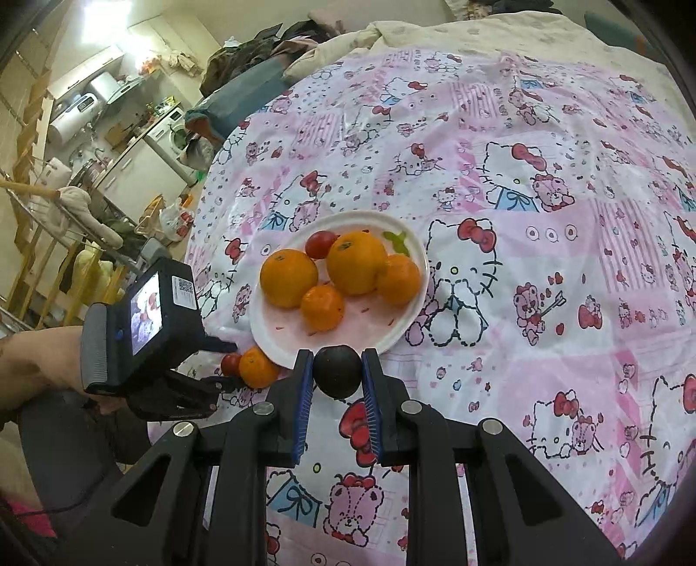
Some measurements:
For my depth test, please say which of pixel (513,224) and pixel (200,341) is the farther object.
I'd go with pixel (513,224).
How far off is pixel (544,345) from whoever took this picture? [mm] Roughly is fine.
About 170 mm.
Distance to pixel (322,415) exceeds distance to pixel (485,410) by how much? [mm] Roughly is fine.
Depth difference is 58 mm.
From the camera, how far is pixel (360,307)? [mm] Roughly is fine.
That's 269 mm.
Pixel (200,341) to pixel (360,307), how far? [mm] Roughly is fine.
Best guess: 159 mm.
In this photo, does pixel (259,490) lie less than 20 mm from the point the shot was taken from?
No.
Find the real distance, not the image one, between pixel (544,345) and pixel (485,410). [mm] Roughly is fine.
Around 75 mm.
